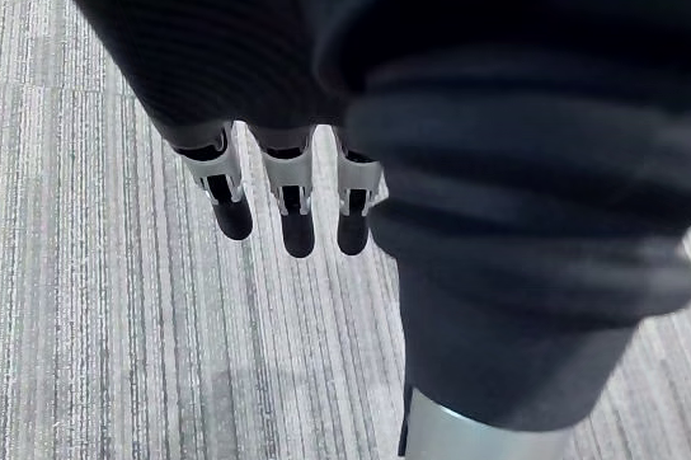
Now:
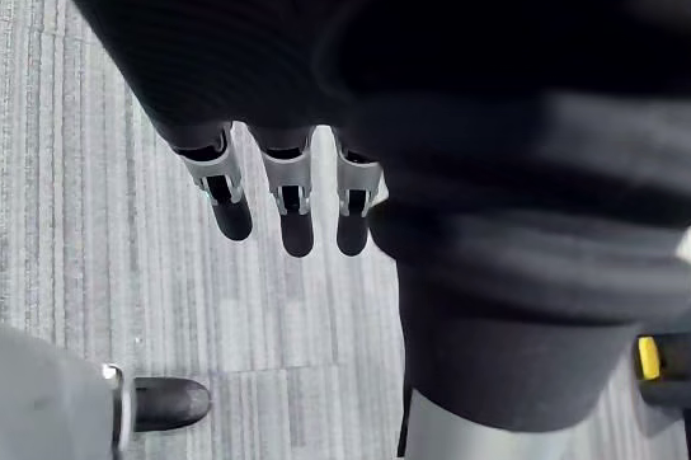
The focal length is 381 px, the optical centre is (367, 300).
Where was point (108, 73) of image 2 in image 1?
hidden
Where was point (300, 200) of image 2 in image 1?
on the gripper
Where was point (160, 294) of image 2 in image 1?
[302, 401]
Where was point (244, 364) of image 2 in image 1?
out of view
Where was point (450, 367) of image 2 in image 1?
on the gripper
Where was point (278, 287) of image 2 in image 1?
hidden
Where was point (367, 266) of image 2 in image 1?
hidden
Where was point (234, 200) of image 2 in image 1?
on the gripper
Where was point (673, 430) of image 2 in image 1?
out of view
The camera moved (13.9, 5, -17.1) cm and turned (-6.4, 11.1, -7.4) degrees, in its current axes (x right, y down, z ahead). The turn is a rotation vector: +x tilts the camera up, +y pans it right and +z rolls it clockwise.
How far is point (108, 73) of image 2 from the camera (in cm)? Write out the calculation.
Match in image 1: hidden, so can't triangulate
Estimated depth ≈ 51.4 cm
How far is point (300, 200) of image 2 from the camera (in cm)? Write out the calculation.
Match in image 1: it moves with the camera, so can't triangulate
Estimated depth ≈ 15.9 cm
